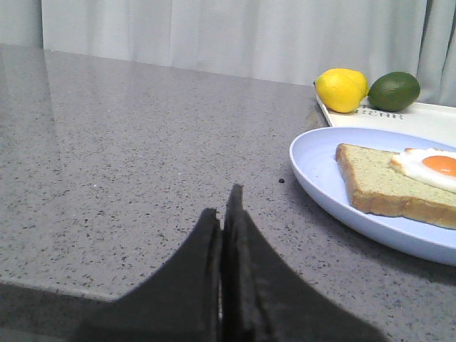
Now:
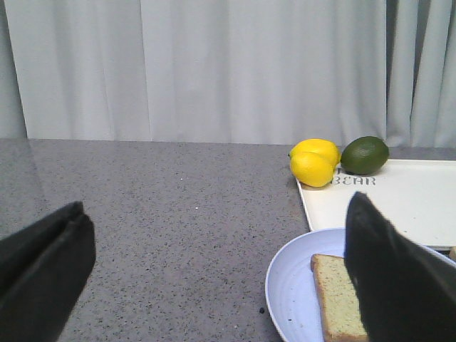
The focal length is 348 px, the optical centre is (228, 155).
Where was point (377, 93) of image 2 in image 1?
[412, 37]
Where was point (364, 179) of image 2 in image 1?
[391, 114]
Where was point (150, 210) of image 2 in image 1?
[166, 106]
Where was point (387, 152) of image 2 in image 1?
[417, 91]
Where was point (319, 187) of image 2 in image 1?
[344, 113]
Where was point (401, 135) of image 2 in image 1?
[430, 88]
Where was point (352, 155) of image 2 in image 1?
[381, 87]
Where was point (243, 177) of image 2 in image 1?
[263, 99]
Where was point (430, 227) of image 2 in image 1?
out of view
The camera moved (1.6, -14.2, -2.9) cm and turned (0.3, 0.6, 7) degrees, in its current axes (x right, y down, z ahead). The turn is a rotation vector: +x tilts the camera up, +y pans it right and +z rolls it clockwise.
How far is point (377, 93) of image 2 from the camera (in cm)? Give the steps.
Match in image 1: (412, 37)
Lens distortion: small
Without the rotation = (412, 37) rotated by (-0.3, -0.6, -7) degrees = (392, 18)
Disparity in y = 18 - 93 = -75 px
Pixels from centre = 18 - 155 = -137 px
Depth = (focal length * move down - pixels from centre * move ahead) / disparity = (348 * (-14.2) - (-137) * (-2.9)) / (-75) = (-4941.6 - 397.3) / (-75) = -5338.9 / (-75) = 71.2 cm
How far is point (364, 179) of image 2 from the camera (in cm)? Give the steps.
Match in image 1: (391, 114)
Lens distortion: small
Without the rotation = (391, 114) rotated by (-0.3, -0.6, -7) degrees = (380, 97)
Disparity in y = 97 - 179 = -82 px
Pixels from centre = 97 - 155 = -58 px
Depth = (focal length * move down - pixels from centre * move ahead) / disparity = (348 * (-14.2) - (-58) * (-2.9)) / (-82) = (-4941.6 - 168.2) / (-82) = -5109.8 / (-82) = 62.3 cm
